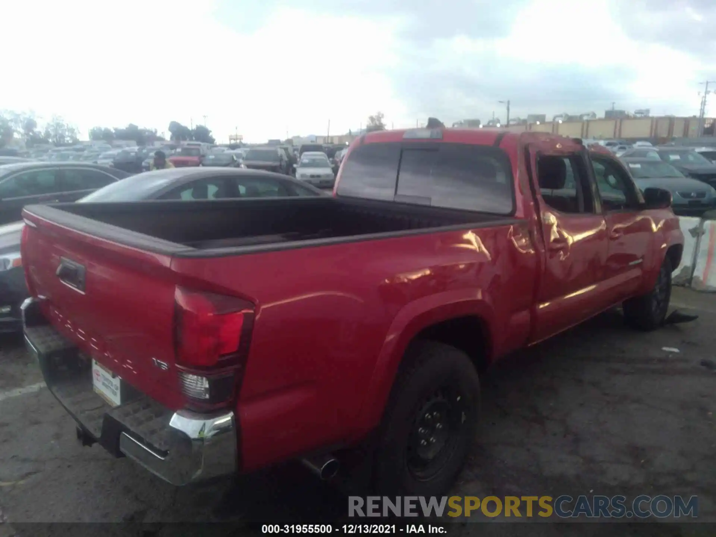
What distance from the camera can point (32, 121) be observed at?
3088 inches

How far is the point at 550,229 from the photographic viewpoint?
388 cm

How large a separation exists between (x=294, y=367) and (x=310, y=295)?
293mm

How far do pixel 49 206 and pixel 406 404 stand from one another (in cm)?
241

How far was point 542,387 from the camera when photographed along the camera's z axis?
15.7 feet

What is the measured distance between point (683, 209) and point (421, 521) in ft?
44.7

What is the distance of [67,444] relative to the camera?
3824mm

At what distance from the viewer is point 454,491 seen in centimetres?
338

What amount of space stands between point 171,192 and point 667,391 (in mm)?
5233

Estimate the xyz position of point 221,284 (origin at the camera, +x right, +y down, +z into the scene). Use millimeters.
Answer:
(-487, 58, 2115)

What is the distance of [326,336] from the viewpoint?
2.42 metres

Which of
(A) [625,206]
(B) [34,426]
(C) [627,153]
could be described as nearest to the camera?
(B) [34,426]

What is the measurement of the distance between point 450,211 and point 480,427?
1.52 meters

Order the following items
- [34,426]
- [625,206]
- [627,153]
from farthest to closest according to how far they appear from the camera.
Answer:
[627,153], [625,206], [34,426]

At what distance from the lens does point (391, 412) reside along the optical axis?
283 cm

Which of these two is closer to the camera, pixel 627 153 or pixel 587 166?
pixel 587 166

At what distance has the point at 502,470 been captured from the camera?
3.59m

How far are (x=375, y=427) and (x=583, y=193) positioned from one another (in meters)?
2.74

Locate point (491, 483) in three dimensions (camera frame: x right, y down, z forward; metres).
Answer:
(0.78, 1.26, 3.46)

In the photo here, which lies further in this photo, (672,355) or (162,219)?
(672,355)

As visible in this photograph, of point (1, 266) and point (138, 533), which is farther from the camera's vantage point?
point (1, 266)

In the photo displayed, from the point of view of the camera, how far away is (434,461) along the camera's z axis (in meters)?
3.23

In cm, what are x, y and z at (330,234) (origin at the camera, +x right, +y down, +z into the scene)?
(-23, -28, 487)
